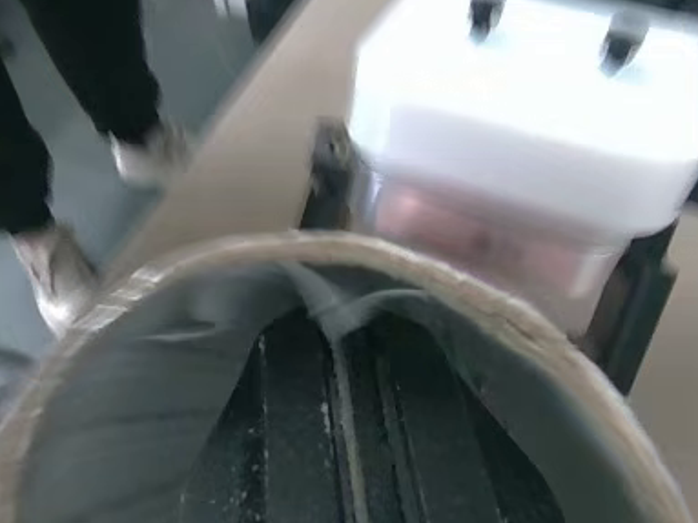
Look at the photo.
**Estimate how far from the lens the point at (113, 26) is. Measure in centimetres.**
91.3 cm

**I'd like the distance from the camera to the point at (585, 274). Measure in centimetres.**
10.2 cm

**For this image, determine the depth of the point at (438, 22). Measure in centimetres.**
9.7 cm

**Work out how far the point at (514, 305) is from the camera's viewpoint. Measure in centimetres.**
7.4 cm

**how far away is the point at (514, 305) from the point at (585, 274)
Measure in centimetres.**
3.2 cm

